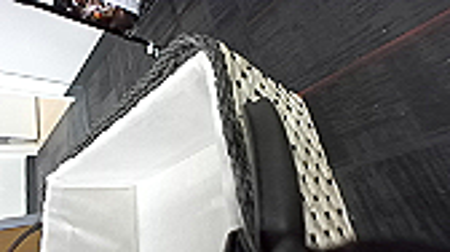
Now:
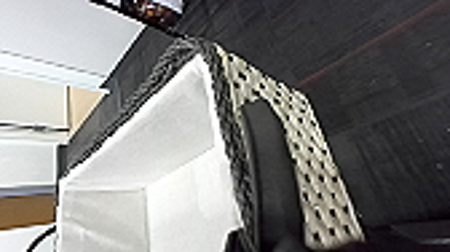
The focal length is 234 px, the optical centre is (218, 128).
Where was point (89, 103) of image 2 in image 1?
[56, 112]
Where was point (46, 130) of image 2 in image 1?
[13, 140]
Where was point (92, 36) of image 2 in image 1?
[43, 39]
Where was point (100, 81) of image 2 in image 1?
[64, 89]
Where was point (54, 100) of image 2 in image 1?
[20, 107]
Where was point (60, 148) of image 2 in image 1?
[28, 160]
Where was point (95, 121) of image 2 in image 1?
[63, 132]
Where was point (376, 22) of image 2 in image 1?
[378, 28]
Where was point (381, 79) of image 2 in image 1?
[386, 103]
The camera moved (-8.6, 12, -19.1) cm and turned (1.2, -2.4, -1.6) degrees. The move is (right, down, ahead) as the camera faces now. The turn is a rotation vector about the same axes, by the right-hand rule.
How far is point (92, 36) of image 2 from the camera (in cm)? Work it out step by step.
Same point in image 1: (43, 39)
Lens distortion: small
Corrected for the turn = (43, 39) rotated by (-1.2, 2.4, 1.6) degrees = (61, 43)
Disparity in x = 61 - 92 = -31 px
Pixels from centre = 61 - 218 = -157 px
Depth = (focal length * move right - pixels from centre * move ahead) / disparity = (234 * (-8.6) - (-157) * (-19.1)) / (-31) = (-2012.4 - 2998.7) / (-31) = -5011.1 / (-31) = 161.6 cm
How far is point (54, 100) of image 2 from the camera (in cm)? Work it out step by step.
Same point in image 1: (20, 107)
Lens distortion: small
Corrected for the turn = (20, 107) rotated by (-1.2, 2.4, 1.6) degrees = (37, 107)
Disparity in x = 37 - 54 = -17 px
Pixels from centre = 37 - 218 = -181 px
Depth = (focal length * move right - pixels from centre * move ahead) / disparity = (234 * (-8.6) - (-181) * (-19.1)) / (-17) = (-2012.4 - 3457.1) / (-17) = -5469.5 / (-17) = 321.7 cm
